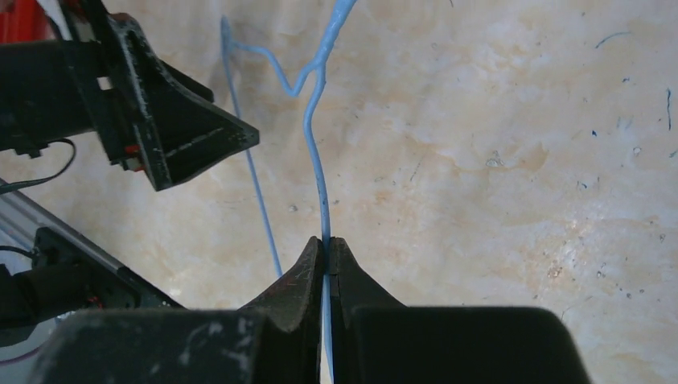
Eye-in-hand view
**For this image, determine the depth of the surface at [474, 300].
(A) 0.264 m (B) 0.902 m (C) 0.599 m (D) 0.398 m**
A

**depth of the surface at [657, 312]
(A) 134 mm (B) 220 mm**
B

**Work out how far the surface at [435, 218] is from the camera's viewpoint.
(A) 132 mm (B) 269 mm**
B

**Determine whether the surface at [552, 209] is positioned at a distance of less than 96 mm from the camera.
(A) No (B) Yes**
A

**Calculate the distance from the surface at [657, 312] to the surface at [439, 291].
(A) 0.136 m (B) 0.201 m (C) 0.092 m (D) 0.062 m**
A

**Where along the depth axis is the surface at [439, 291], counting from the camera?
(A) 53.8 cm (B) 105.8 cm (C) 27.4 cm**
C

